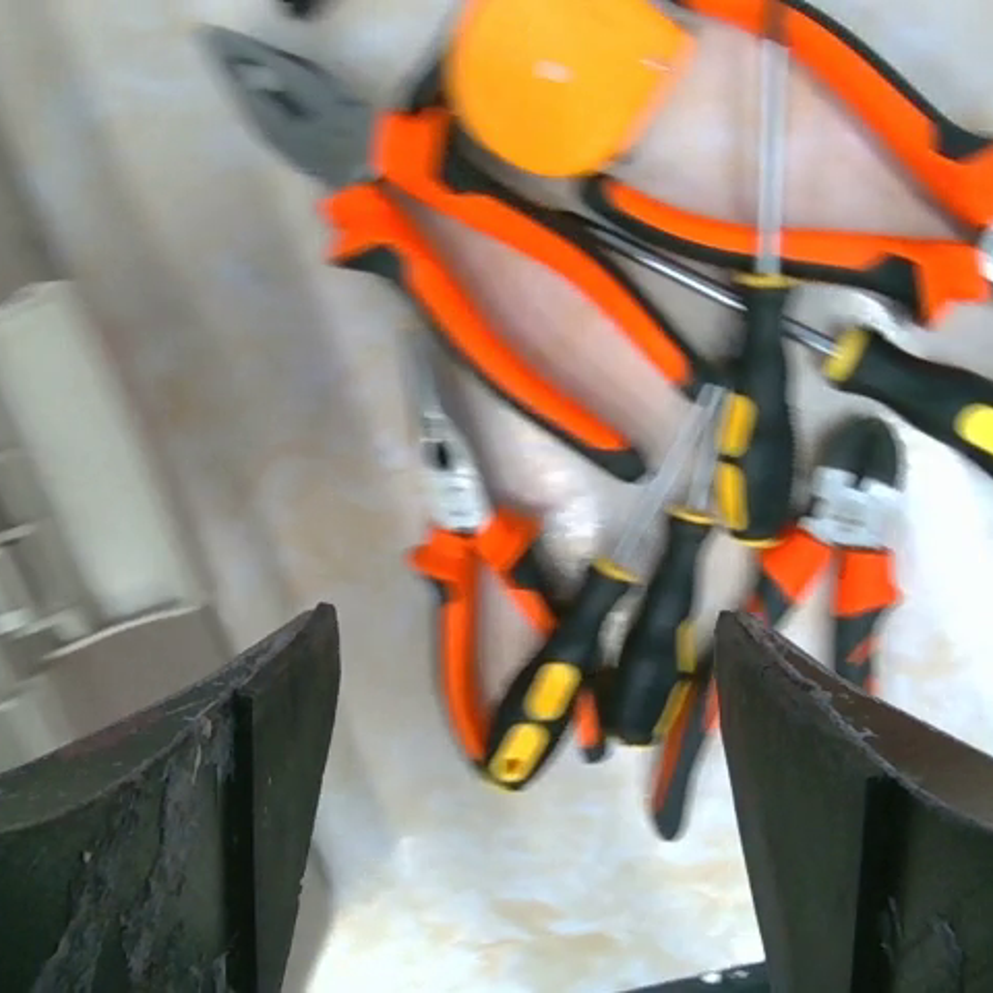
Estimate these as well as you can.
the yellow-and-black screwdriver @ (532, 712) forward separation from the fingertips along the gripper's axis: 2.1 in
